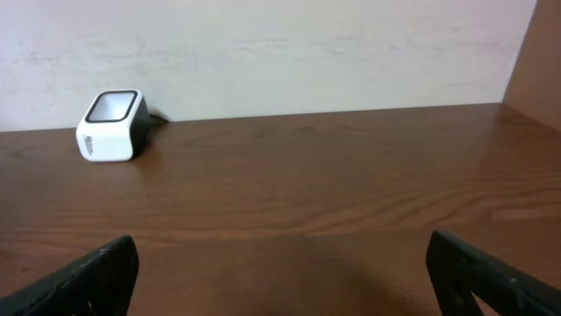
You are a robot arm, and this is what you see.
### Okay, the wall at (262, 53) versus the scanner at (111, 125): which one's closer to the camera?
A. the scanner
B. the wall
A

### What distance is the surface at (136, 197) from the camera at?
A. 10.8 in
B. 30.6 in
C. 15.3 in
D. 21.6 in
C

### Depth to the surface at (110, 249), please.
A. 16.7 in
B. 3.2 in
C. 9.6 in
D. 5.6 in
B

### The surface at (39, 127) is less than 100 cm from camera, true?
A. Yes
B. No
A

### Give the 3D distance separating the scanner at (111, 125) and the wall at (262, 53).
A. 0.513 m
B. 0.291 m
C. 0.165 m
B

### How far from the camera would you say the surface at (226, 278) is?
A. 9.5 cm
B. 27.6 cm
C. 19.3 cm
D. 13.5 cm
B

